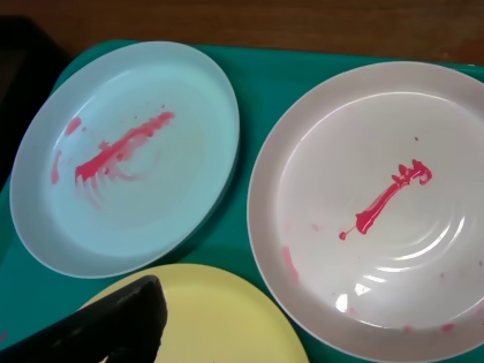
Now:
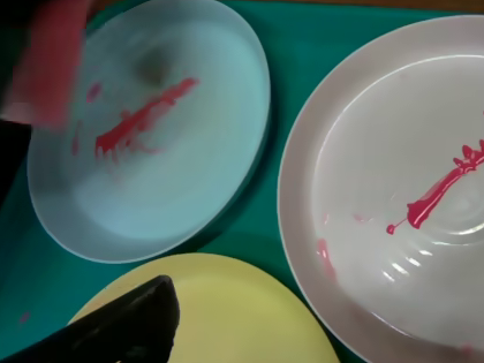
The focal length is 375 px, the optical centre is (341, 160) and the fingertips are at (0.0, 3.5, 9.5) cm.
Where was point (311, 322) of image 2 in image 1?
[280, 318]
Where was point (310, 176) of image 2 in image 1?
[275, 193]
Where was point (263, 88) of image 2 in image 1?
[233, 120]
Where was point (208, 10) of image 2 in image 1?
[182, 54]
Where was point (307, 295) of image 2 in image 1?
[275, 294]
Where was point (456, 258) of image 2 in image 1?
[395, 257]
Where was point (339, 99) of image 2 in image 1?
[298, 129]
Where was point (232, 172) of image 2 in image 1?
[204, 193]
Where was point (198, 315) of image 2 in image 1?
[180, 320]
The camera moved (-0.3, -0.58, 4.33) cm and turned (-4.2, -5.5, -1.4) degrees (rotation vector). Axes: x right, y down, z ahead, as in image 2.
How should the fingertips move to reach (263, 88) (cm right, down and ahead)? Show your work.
In image 1: (233, 120)
Lens distortion: small
With the camera's turn undone = (233, 120) rotated by (4.2, 5.5, 1.4) degrees = (271, 91)
Parallax in x = 271 - 263 = 8 px, too small to triangulate
Depth ≈ 23.5 cm
Right of the camera = (x - centre x) · depth / focal length = (263 - 341) · 23.5 / 375 = -4.9 cm
Down from the camera = (y - centre y) · depth / focal length = (88 - 160) · 23.5 / 375 = -4.5 cm
Offset = (right, down, depth) - fingertips = (-4.9, -4.5, 23.5) - (0.0, 3.5, 9.5) = (-4.9, -8.0, 14.0) cm
Would closing now pinch that exact spot? no
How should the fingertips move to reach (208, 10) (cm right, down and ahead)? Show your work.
In image 1: (182, 54)
Lens distortion: small
With the camera's turn undone = (182, 54) rotated by (4.2, 5.5, 1.4) degrees = (223, 25)
Parallax in x = 223 - 208 = 15 px
Pixels from centre = 223 - 341 = -118 px
Depth = (focal length · move right - pixels from centre · move ahead) / parallax = (375 · (-0.3) - (-118) · 4.33) / 15 = (-112.5 - (-510.94)) / 15 = 398.44 / 15 = 26.6 cm
Right of the camera = (x - centre x) · depth / focal length = (208 - 341) · 26.6 / 375 = -9.4 cm
Down from the camera = (y - centre y) · depth / focal length = (10 - 160) · 26.6 / 375 = -10.6 cm
Offset = (right, down, depth) - fingertips = (-9.4, -10.6, 26.6) - (0.0, 3.5, 9.5) = (-9.4, -14.1, 17.1) cm
Would closing now pinch that exact spot? no
